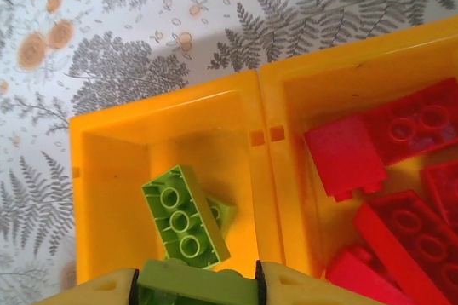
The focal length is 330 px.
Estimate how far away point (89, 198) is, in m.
0.203
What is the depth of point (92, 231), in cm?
20.2
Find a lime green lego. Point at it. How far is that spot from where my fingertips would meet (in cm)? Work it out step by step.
Where the fingertips would meet: pixel (195, 283), depth ~ 9.3 cm
Lime green lego: pixel (187, 228), depth ~ 20.2 cm
Forward = object depth - fingertip depth = 20.2 - 9.3 = 10.9 cm
Right of the fingertips ~ -0.4 cm
Down from the fingertips ~ 0.8 cm
Total distance = sqrt(forward**2 + right**2 + down**2) = sqrt(10.9**2 + (-0.4)**2 + 0.8**2) = 10.9 cm
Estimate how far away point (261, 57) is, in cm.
24.1
